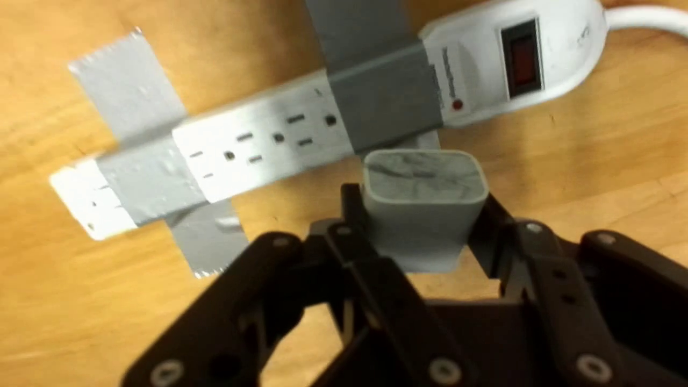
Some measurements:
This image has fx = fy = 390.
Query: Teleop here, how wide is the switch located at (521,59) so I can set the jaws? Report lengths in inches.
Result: 0.6
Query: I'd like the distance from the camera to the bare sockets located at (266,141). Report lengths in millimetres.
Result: 204
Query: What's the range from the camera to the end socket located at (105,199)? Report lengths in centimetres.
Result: 22.1
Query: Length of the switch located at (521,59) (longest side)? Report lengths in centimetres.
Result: 3.0
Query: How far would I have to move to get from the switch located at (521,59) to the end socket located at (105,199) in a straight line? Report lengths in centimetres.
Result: 22.5
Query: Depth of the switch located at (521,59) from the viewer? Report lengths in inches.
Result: 6.8
